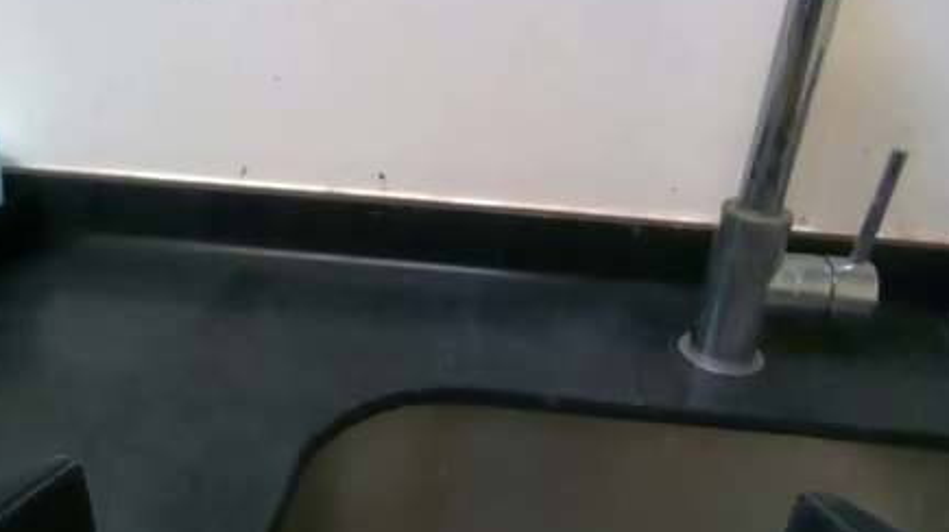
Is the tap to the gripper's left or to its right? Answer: right
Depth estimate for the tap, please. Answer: ~15.1 in
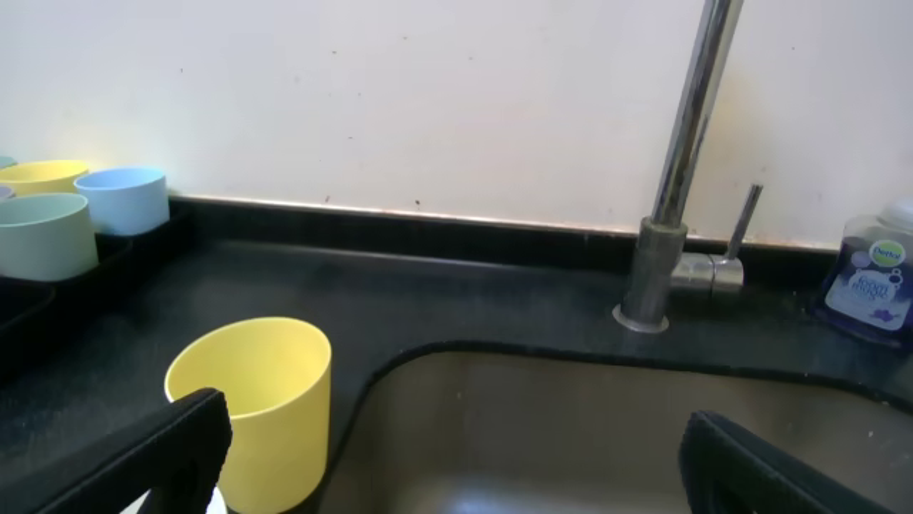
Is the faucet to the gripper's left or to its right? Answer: right
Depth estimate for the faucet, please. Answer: ~15.1 in
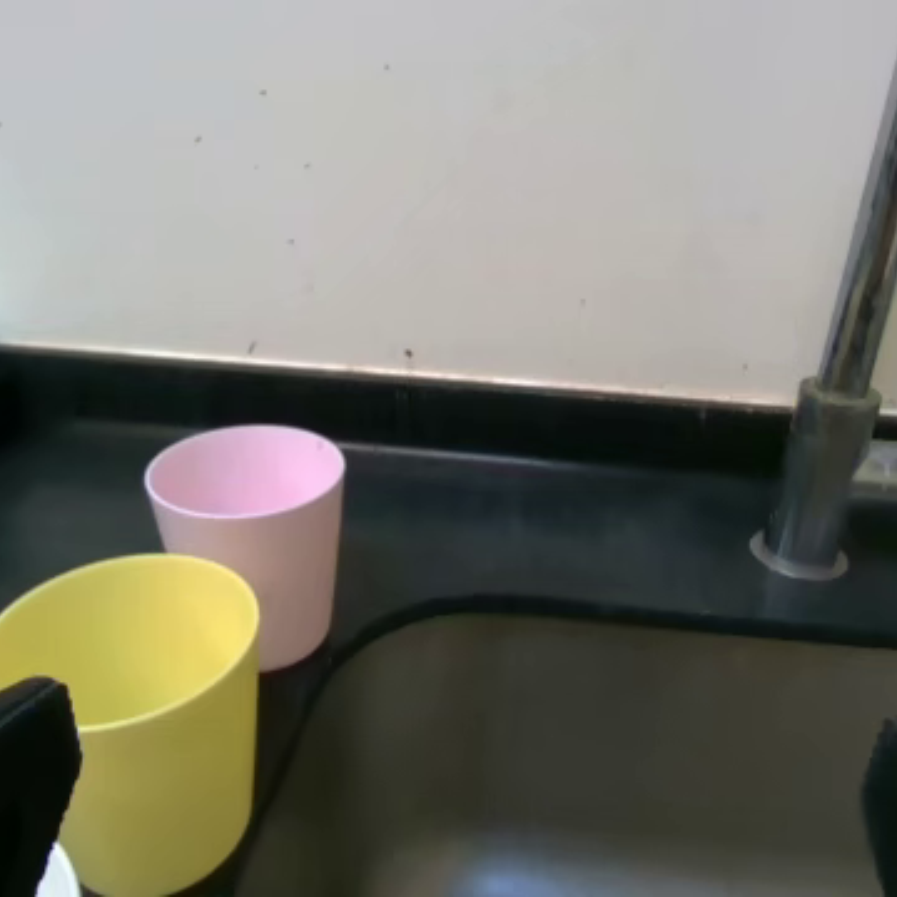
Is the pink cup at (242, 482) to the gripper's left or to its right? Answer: left
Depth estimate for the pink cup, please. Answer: ~13.6 in
